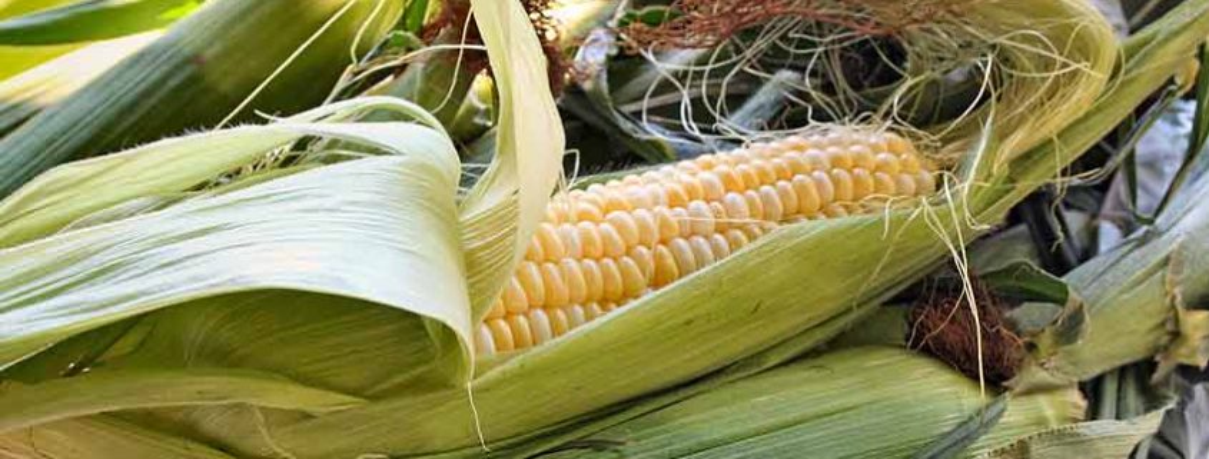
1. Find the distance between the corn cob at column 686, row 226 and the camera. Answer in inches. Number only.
21.9
